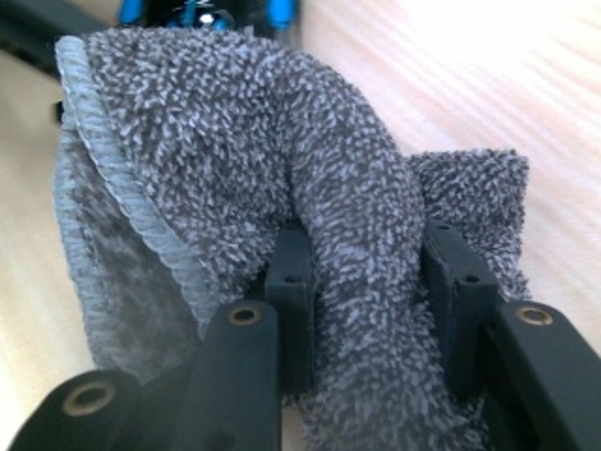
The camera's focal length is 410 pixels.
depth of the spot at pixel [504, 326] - 6.4 cm.
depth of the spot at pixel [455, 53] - 16.2 cm.
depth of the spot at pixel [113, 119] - 8.3 cm.
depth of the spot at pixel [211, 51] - 8.8 cm.
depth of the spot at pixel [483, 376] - 6.9 cm.
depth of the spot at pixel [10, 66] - 17.3 cm.
